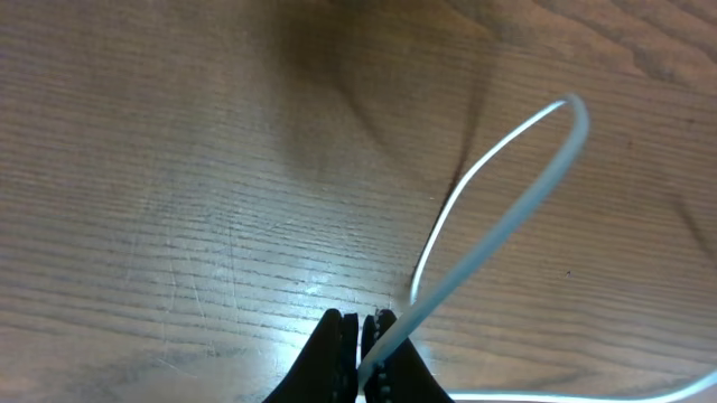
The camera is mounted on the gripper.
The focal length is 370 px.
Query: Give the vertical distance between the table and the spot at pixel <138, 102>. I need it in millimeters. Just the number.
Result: 0
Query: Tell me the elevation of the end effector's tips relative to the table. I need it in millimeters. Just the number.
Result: 98
